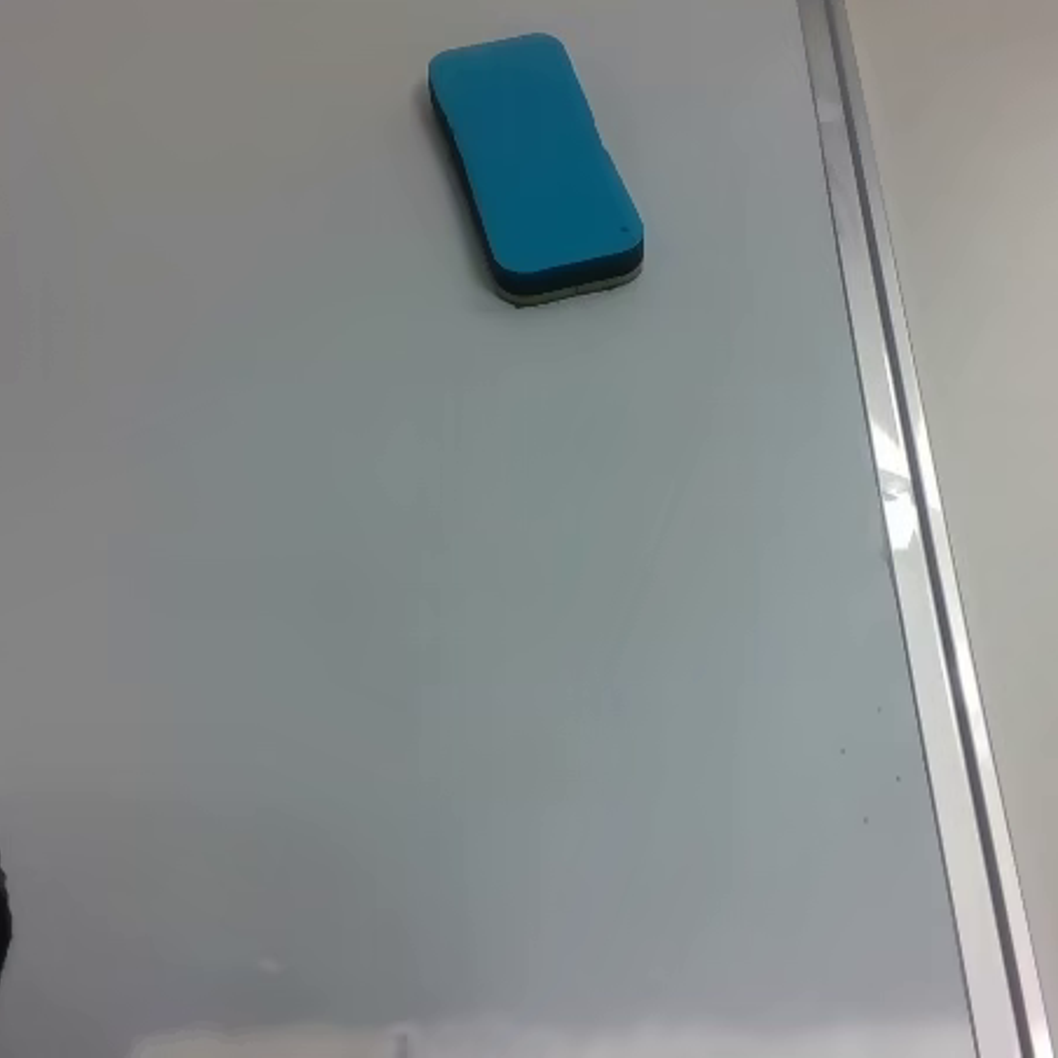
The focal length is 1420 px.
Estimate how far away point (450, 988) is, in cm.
36.6
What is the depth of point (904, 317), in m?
0.50
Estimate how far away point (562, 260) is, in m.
0.47
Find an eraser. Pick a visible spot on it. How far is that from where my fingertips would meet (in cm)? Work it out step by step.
Where the fingertips would meet: pixel (591, 853), depth: about 12.0 cm
Eraser: pixel (537, 167), depth: about 49.2 cm
Ahead = object depth - fingertip depth = 49.2 - 12.0 = 37.2 cm
Right of the fingertips: about -1.1 cm
Down from the fingertips: about -14.4 cm
Straight-line distance = sqrt(ahead^2 + right^2 + down^2) = sqrt(37.2^2 + (-1.1)^2 + (-14.4)^2) = 39.9 cm
